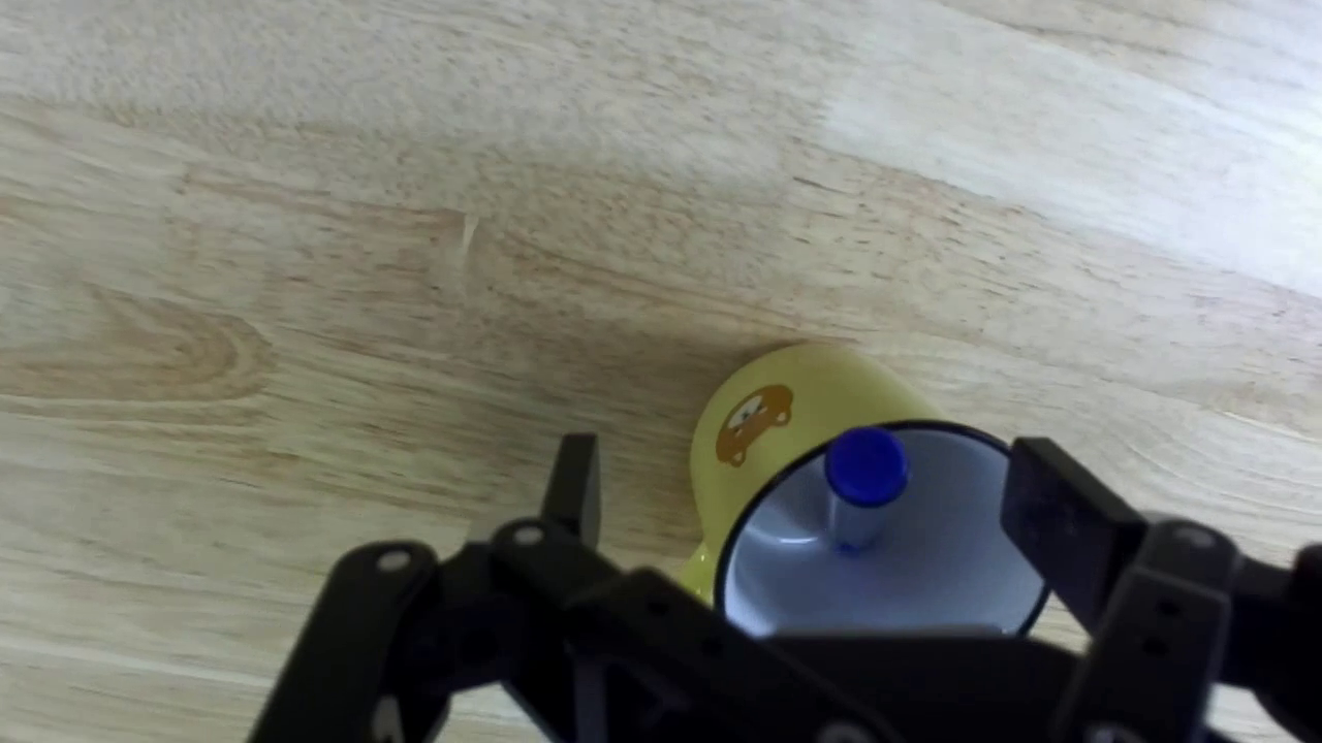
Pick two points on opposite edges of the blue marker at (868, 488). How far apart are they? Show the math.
Physical size: about 1.7 cm
Edges: (832, 490), (904, 487)
Size in pixels = sqrt((904 - 832)^2 + (490 - 487)^2) = 72 px
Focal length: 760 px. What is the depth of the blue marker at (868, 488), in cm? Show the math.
Depth = focal length * physical size / size in pixels = 760 * 1.7 / 72 = 17.9 cm
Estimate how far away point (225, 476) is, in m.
0.26
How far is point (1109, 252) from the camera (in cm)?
27.3
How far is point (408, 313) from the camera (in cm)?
25.0
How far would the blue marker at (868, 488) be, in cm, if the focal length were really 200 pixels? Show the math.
Depth = focal length * physical size / size in pixels = 200 * 1.7 / 72 = 4.7 cm
